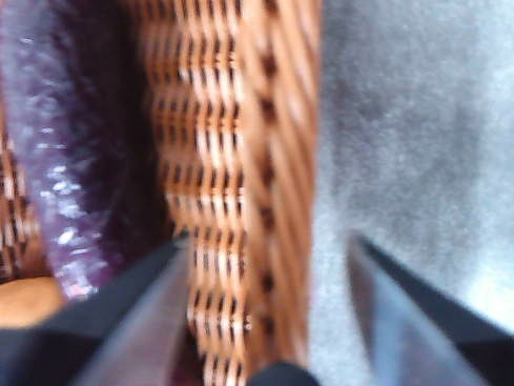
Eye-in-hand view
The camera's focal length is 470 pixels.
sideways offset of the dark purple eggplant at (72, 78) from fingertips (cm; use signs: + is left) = 6.0
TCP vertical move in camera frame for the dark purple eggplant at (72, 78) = up
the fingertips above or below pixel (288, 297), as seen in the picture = above
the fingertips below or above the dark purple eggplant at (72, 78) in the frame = below
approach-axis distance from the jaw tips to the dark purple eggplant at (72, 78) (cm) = 2.3
